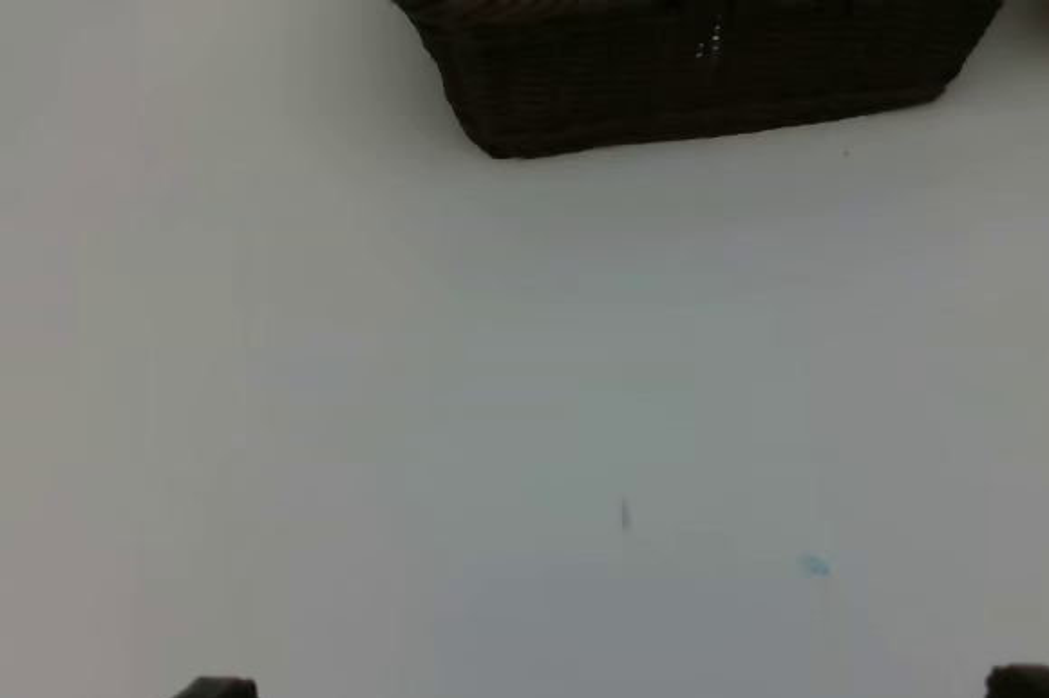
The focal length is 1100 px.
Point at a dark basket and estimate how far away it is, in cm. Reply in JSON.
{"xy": [708, 71], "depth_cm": 49.9}
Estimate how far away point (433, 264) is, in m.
0.491
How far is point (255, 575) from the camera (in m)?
0.400
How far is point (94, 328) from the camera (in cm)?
46.9
